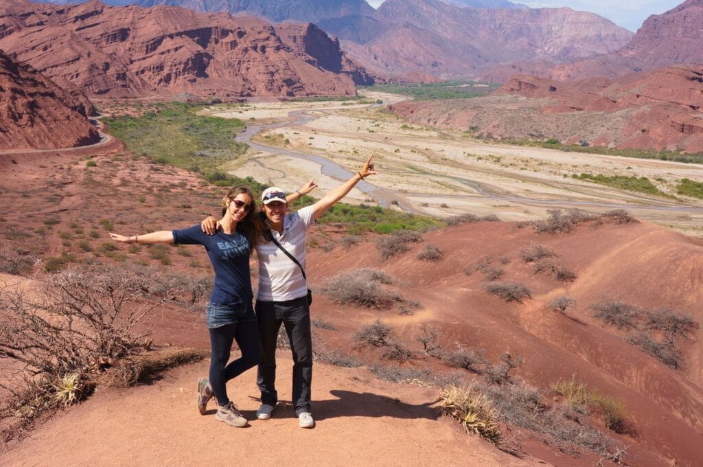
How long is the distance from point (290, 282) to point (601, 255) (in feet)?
55.7

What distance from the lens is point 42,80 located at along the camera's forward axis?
55656 millimetres

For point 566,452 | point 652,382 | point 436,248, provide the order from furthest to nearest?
point 436,248
point 652,382
point 566,452

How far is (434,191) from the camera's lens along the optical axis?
43469 mm

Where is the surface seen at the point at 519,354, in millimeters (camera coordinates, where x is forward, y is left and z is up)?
(10211, -3570, -2577)

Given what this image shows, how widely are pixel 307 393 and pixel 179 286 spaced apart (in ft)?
23.8

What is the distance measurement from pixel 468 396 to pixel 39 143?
52.6m

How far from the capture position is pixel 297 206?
112 ft

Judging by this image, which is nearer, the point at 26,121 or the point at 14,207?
the point at 14,207

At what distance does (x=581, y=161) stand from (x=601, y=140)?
1723 centimetres

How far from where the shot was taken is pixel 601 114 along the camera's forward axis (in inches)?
3086

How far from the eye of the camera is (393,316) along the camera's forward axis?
11.8 meters

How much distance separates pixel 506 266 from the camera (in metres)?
17.9

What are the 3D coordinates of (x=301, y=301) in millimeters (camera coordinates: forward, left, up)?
(4230, 445, -596)

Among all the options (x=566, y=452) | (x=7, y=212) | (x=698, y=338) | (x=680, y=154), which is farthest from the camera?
(x=680, y=154)

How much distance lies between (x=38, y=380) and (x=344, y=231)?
2442 cm

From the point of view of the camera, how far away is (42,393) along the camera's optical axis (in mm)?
4555

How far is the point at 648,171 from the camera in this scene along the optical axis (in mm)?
52875

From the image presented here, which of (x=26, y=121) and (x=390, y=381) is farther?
(x=26, y=121)

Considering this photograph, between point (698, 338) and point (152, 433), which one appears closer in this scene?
point (152, 433)

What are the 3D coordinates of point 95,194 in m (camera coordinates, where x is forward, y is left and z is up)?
(31.25, 16.64, 2.57)

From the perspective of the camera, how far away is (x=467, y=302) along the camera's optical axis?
13156 millimetres

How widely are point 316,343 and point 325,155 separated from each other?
164 feet
